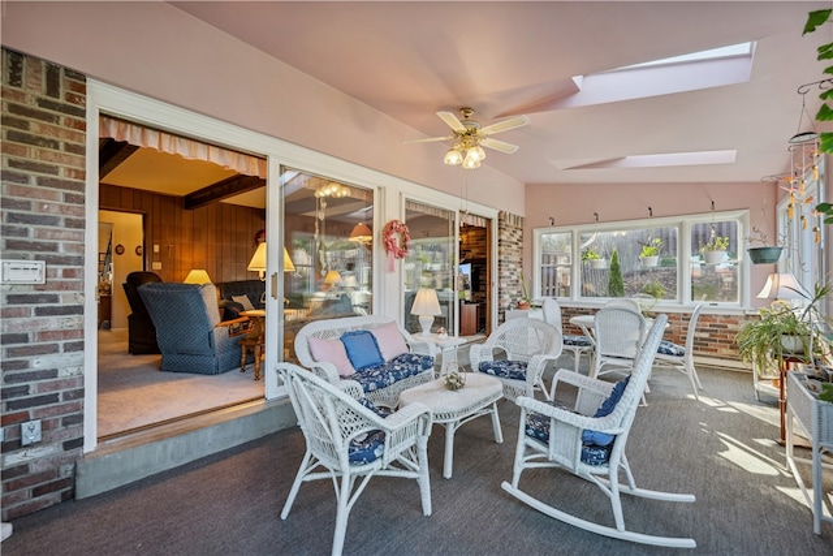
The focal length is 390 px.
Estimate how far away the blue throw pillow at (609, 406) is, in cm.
206.2
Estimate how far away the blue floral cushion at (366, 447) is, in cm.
192.7
